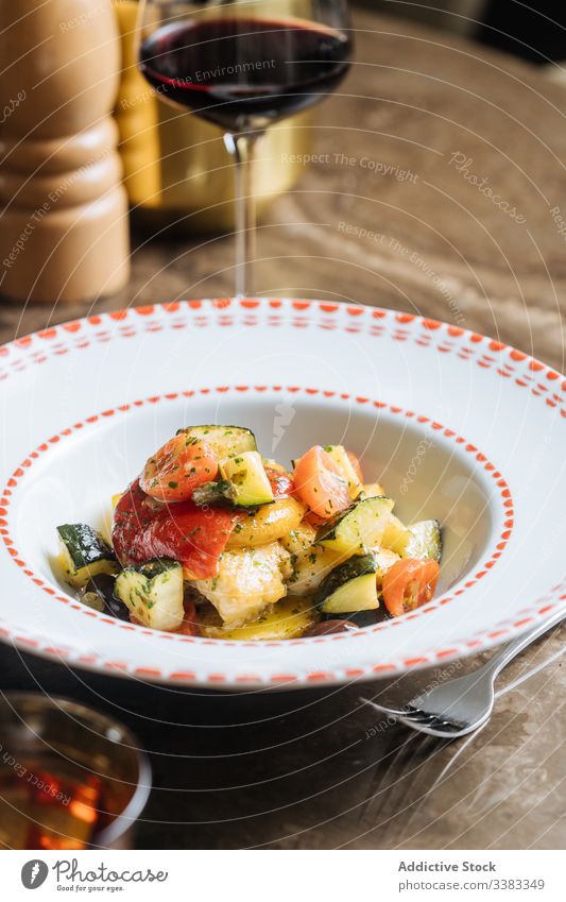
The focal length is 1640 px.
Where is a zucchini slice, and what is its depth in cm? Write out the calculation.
Location: (223, 439)
Endpoints: (177, 430), (256, 445)
Size in the image = sqrt((256 - 177)^2 + (445 - 430)^2) = 80 px
True size ≈ 3.1 cm
Distance from the camera = focal length * true size / size in the image = 1640 * 3.1 / 80 = 63.5 cm
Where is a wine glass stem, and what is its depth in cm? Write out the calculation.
Location: (243, 208)
Endpoints: (243, 134), (245, 295)
Size in the image = sqrt((245 - 243)^2 + (295 - 134)^2) = 161 px
True size ≈ 8.3 cm
Distance from the camera = focal length * true size / size in the image = 1640 * 8.3 / 161 = 84.5 cm
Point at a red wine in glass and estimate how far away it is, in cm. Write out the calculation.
Location: (244, 67)
Endpoints: (140, 67), (346, 67)
Size in the image = 346 - 140 = 206 px
True size ≈ 9.8 cm
Distance from the camera = focal length * true size / size in the image = 1640 * 9.8 / 206 = 78.0 cm
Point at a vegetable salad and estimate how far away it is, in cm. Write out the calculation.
Location: (252, 543)
Endpoints: (61, 540), (440, 549)
Size in the image = sqrt((440 - 61)^2 + (549 - 540)^2) = 379 px
True size ≈ 14.2 cm
Distance from the camera = focal length * true size / size in the image = 1640 * 14.2 / 379 = 61.4 cm
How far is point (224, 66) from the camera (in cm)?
77.4
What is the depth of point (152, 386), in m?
0.719
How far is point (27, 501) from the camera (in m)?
0.645
